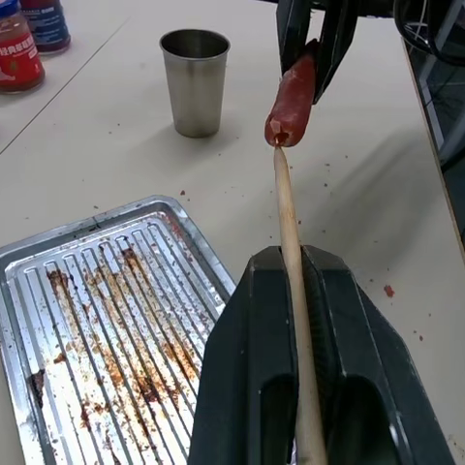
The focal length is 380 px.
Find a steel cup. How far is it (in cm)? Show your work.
Position in the image: (195, 80)
Edge pixels: (195, 29), (195, 138)
Size in pixels = 138 - 29 = 109 px
Real size ~ 9.9 cm
Depth = focal length * real size / size in pixels = 380 * 9.9 / 109 = 34.5 cm
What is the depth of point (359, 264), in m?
0.29
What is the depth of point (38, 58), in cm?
40.9
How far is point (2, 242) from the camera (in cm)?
26.8
